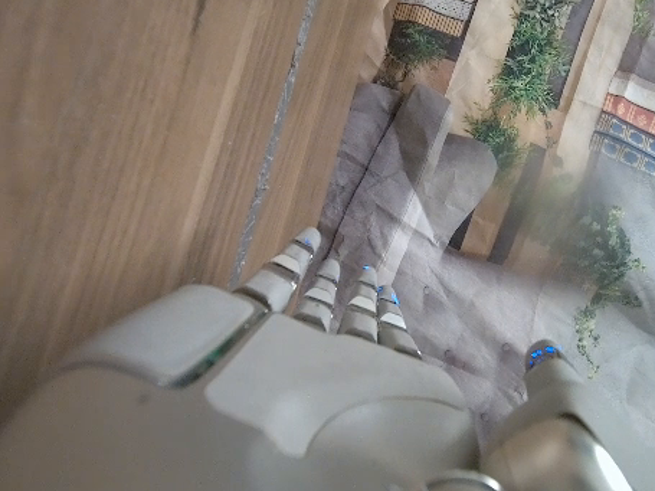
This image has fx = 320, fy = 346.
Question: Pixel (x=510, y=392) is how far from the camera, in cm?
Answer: 44

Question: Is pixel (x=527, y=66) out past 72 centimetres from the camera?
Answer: No.

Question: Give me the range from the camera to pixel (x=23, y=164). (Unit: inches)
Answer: 5

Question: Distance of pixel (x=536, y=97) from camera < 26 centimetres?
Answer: No.

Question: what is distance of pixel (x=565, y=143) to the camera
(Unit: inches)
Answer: 18

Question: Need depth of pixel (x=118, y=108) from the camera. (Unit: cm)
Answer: 14

